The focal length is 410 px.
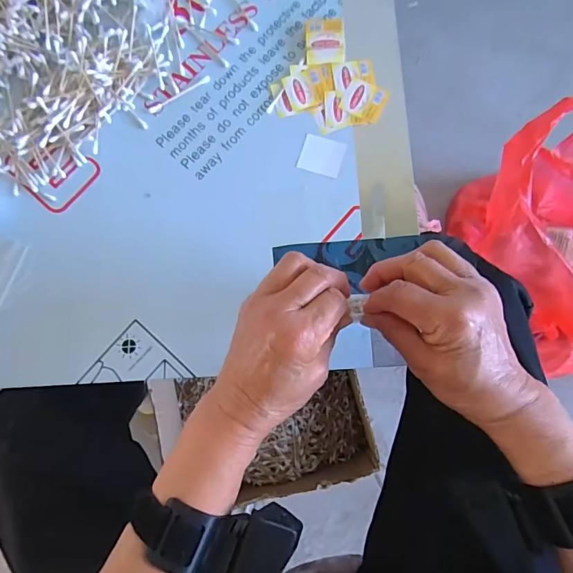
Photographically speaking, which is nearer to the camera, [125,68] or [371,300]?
[371,300]

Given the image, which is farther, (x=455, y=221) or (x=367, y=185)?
(x=455, y=221)

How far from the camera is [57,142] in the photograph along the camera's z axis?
0.427 meters

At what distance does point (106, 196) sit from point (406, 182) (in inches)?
12.19

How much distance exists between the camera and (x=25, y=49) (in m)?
0.430

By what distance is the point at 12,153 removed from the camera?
0.429 m

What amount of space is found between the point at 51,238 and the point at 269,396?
30.5cm

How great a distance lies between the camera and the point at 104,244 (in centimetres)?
41.9

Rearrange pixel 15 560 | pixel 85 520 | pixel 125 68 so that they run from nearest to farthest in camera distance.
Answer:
1. pixel 15 560
2. pixel 85 520
3. pixel 125 68

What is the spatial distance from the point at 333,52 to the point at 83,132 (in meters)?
0.277

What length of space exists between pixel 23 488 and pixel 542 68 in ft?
3.871

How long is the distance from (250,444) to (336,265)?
0.199 metres

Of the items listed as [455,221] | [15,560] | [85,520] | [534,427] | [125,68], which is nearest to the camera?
[534,427]

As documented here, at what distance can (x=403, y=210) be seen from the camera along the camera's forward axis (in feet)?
1.340

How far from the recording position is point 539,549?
9.80 inches

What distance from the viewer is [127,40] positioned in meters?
0.436

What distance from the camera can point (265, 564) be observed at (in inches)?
9.90

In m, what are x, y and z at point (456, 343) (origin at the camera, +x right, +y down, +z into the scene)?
(0.102, 0.034, 0.247)

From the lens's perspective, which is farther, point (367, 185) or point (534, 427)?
point (367, 185)

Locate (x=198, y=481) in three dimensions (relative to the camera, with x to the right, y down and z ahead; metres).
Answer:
(-0.055, 0.122, 0.255)

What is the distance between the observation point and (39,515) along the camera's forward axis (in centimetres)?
35.4

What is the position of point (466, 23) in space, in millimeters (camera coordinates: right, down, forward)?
(406, -595, 926)

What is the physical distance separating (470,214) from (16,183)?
2.371ft
